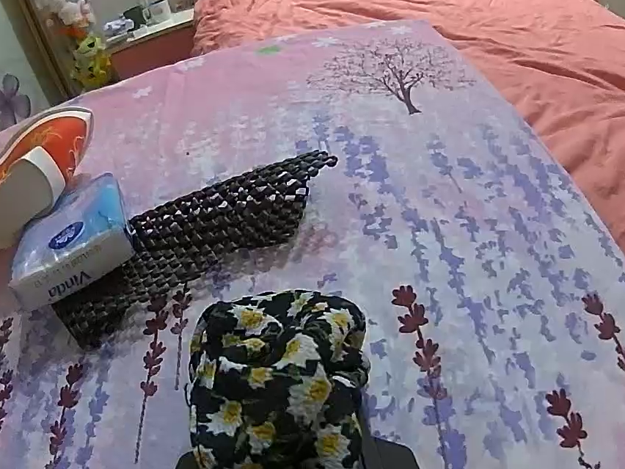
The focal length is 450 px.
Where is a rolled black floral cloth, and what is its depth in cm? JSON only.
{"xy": [278, 403], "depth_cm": 8.0}
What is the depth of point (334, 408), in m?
0.084
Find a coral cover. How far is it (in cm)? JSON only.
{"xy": [556, 43], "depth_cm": 86.0}
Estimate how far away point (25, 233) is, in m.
0.184
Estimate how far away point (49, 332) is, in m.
0.174
